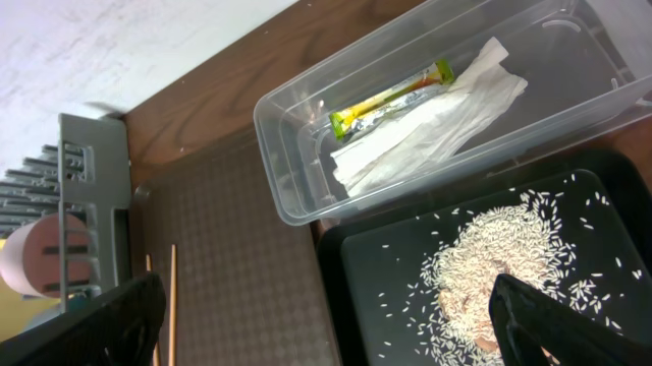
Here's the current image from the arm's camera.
(1) Which is closer to the hand's fingertips, the black tray located at (351,240) or the brown tray located at (252,310)?
A) the black tray
B) the brown tray
Solution: A
(2) Is the white napkin located at (415,140) less than 500 mm from where the fingers end?
A) Yes
B) No
Solution: A
